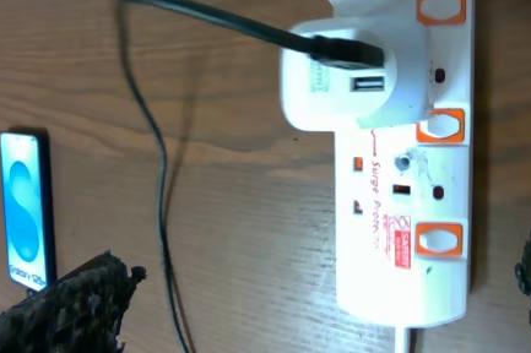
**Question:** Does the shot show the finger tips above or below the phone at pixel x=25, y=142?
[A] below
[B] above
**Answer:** A

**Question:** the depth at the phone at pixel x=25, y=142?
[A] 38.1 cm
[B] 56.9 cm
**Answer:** A

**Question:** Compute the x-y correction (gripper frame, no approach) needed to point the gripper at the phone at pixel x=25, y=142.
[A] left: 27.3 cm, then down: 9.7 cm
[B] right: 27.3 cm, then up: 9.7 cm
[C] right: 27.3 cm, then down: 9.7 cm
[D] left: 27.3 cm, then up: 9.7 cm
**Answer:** A

